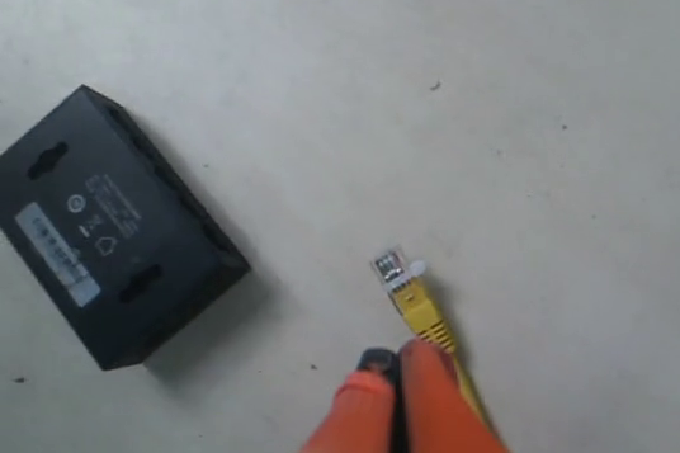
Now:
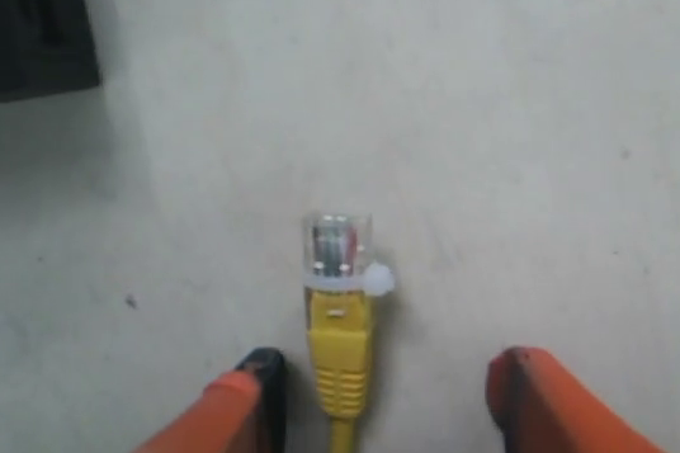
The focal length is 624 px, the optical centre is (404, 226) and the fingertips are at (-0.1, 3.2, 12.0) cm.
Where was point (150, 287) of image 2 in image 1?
[319, 353]
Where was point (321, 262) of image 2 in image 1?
[387, 274]
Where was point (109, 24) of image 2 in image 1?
[242, 239]
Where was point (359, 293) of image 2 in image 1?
[413, 279]
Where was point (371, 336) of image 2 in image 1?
[435, 305]
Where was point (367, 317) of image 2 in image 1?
[426, 291]
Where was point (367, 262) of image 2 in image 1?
[408, 262]
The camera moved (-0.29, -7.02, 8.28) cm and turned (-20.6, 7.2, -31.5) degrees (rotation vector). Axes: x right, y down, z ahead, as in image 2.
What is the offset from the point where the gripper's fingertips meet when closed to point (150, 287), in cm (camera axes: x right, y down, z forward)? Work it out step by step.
Same point in image 1: (319, 353)
Lens distortion: small
With the camera's turn undone = (319, 353) rotated by (20.6, -7.2, 31.5) degrees = (245, 50)
Disparity in y = 50 - 287 = -237 px
Pixels from centre = 50 - 226 = -176 px
Depth = (focal length · move down - pixels from centre · move ahead) / disparity = (624 · (-7.02) - (-176) · 8.28) / (-237) = (-4380.48 - (-1457.28)) / (-237) = -2923.2 / (-237) = 12.3 cm
Right of the camera = (x - centre x) · depth / focal length = (150 - 404) · 12.3 / 624 = -5.0 cm
Down from the camera = (y - centre y) · depth / focal length = (287 - 226) · 12.3 / 624 = 1.2 cm
From the fingertips = (right, down, depth) - fingertips = (-5.0, 1.2, 12.3) - (-0.1, 3.2, 12.0) = (-4.9, -2.0, 0.3) cm
Between the fingers? maybe
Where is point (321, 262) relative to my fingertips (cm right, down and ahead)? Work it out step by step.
Same point in image 1: (387, 274)
Lens distortion: small
With the camera's turn undone = (387, 274) rotated by (20.6, -7.2, 31.5) degrees = (348, 16)
Disparity in y = 16 - 262 = -246 px
Pixels from centre = 16 - 226 = -210 px
Depth = (focal length · move down - pixels from centre · move ahead) / disparity = (624 · (-7.02) - (-210) · 8.28) / (-246) = (-4380.48 - (-1738.8)) / (-246) = -2641.68 / (-246) = 10.7 cm
Right of the camera = (x - centre x) · depth / focal length = (321 - 404) · 10.7 / 624 = -1.4 cm
Down from the camera = (y - centre y) · depth / focal length = (262 - 226) · 10.7 / 624 = 0.6 cm
From the fingertips = (right, down, depth) - fingertips = (-1.4, 0.6, 10.7) - (-0.1, 3.2, 12.0) = (-1.3, -2.6, -1.3) cm
Between the fingers? no
